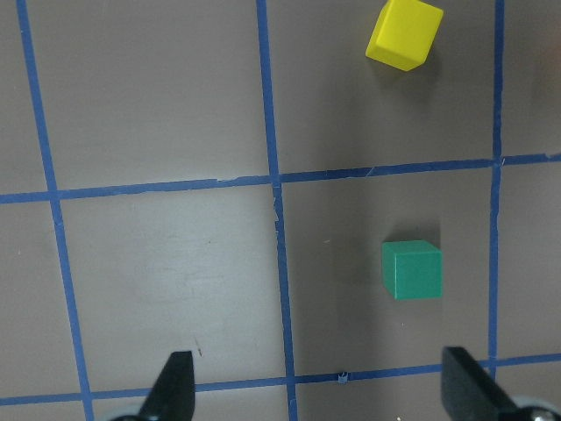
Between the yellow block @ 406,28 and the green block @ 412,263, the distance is 224 mm.
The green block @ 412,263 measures 61 mm across.
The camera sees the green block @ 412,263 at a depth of 410 mm.
